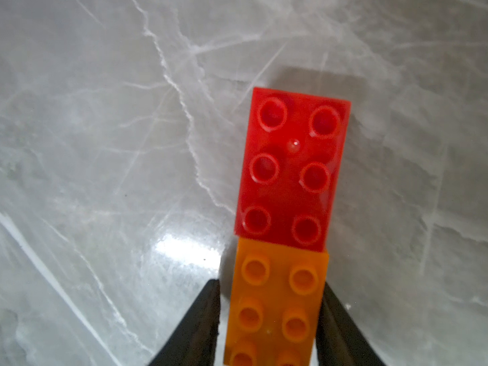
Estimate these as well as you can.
gripper-frame vertical shift to the red brick at column 294, row 169:
up 54 mm
Euclidean distance to the orange brick at column 277, row 312 from fingertips:
17 mm
